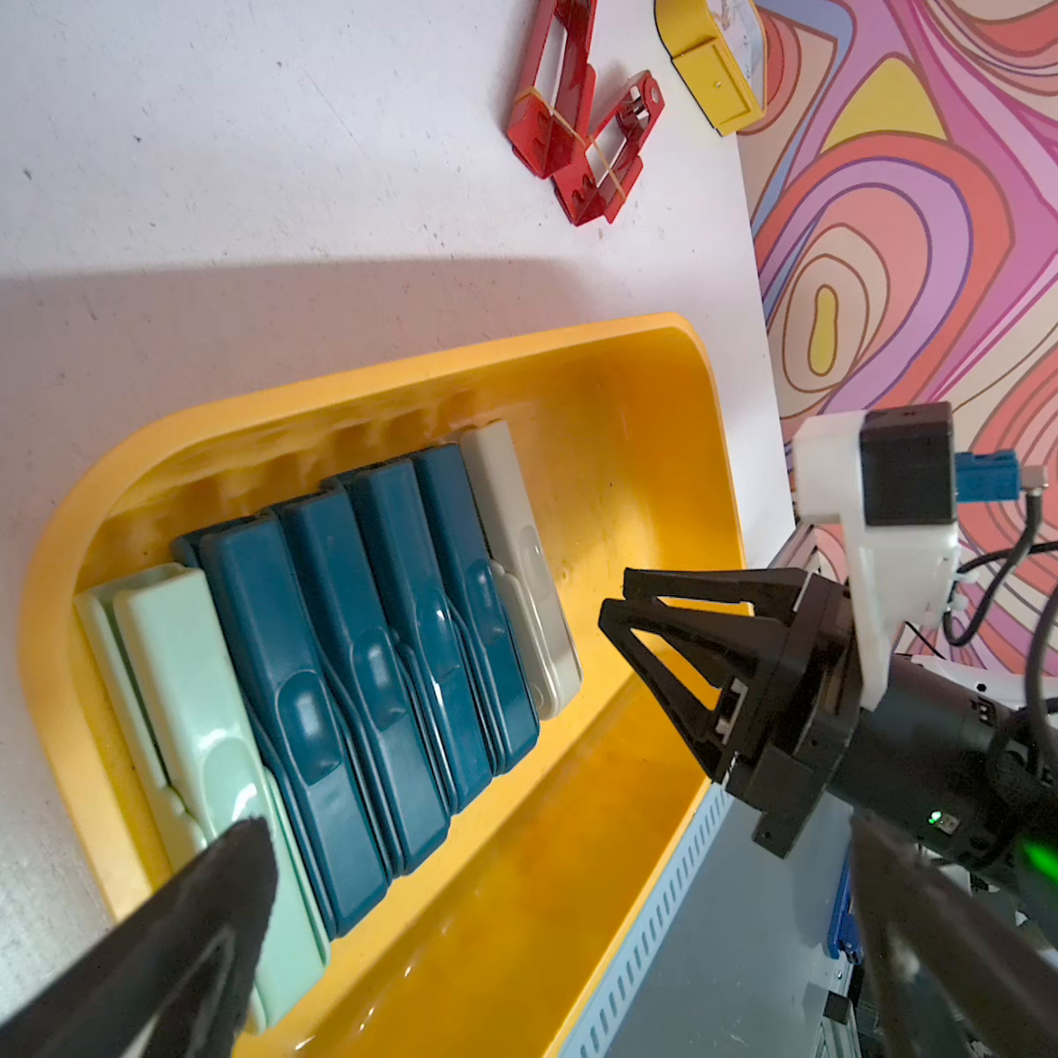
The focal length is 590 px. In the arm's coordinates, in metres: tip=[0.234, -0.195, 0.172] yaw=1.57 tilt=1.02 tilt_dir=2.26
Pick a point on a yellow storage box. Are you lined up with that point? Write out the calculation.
Yellow storage box: pixel (471, 967)
Spot straight below the gripper: (221, 737)
Offset right in the picture ≈ 0.109 m
Offset up in the picture ≈ -0.109 m
Picture right, in the arm's axes = (cos(yaw), sin(yaw)) = (cos(1.57), sin(1.57)) = (0.001, 1.000)
Picture up, in the arm's axes = (-sin(yaw), cos(yaw)) = (-1.000, 0.001)
Move = offset right × picture right + offset up × picture up = 0.109 × (0.001, 1.000) + (-0.109) × (-1.000, 0.001) = (0.109, 0.109) m
Target = tip + move = (0.234, -0.195) + (0.109, 0.109) = (0.343, -0.086) m
Distance to move = √(0.109² + 0.109²) = 0.154 m
Lined up (within 0.02 m)? 0.154 ≥ 0.02, so no
